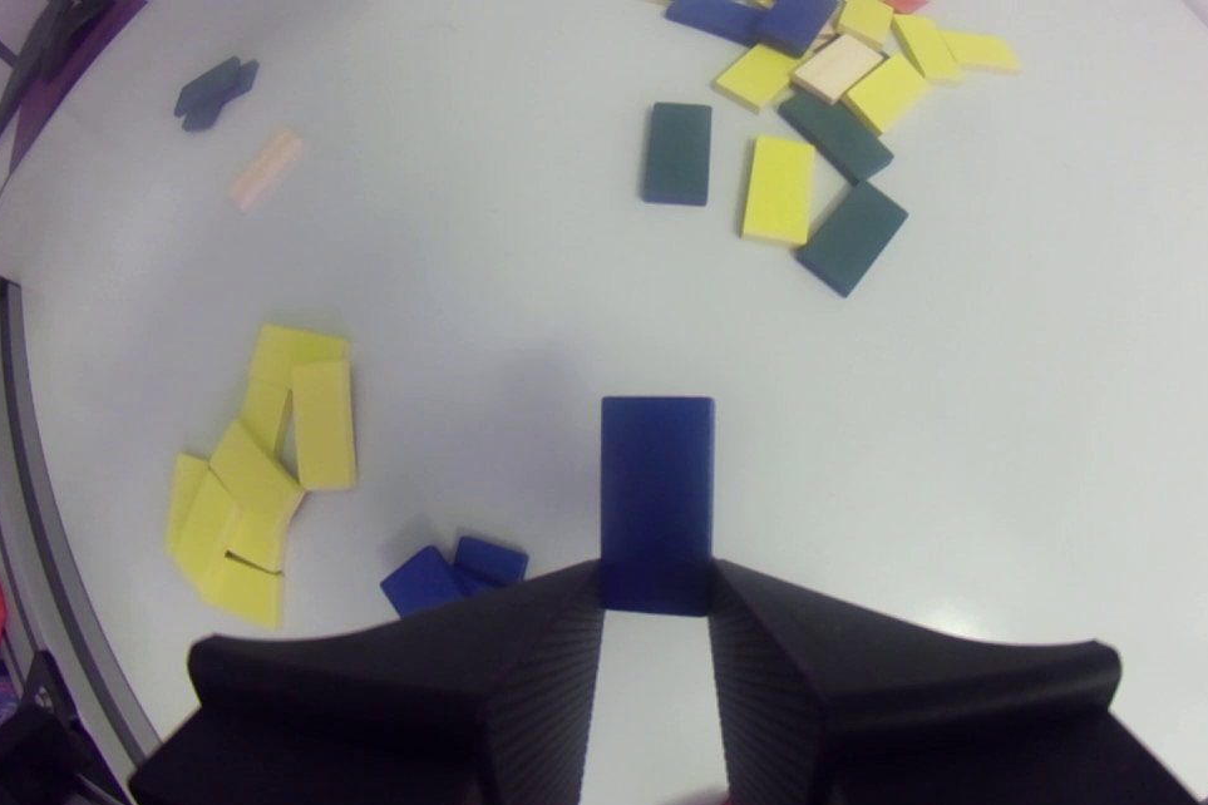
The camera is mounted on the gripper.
<question>The blue brick seen at [656, 489] — how wide is it in reality? In cm, please. Answer in a sentence.</question>
<answer>The physical width of the blue brick seen at [656, 489] comes out to 2.4 centimetres.</answer>
<question>depth from camera for the blue brick seen at [656, 489]
In cm, please. Answer in a sentence.</question>
<answer>The blue brick seen at [656, 489] lies at roughly 12.2 centimetres from the camera.</answer>
<question>How long is the blue brick seen at [656, 489]? In cm, please. Answer in a sentence.</question>
<answer>The object referred to as the blue brick seen at [656, 489] is roughly 4.7 centimetres long.</answer>
